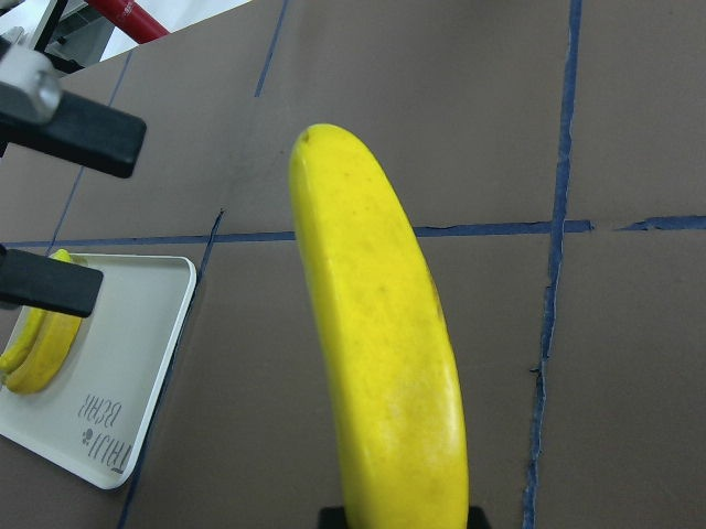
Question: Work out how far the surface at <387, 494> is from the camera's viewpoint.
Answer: Around 0.113 m

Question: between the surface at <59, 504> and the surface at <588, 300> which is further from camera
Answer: The surface at <59, 504>

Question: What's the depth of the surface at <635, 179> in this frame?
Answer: Around 0.374 m

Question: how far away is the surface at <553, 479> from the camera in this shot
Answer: Around 0.331 m

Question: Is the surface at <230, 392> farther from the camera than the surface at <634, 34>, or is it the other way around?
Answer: The surface at <230, 392>

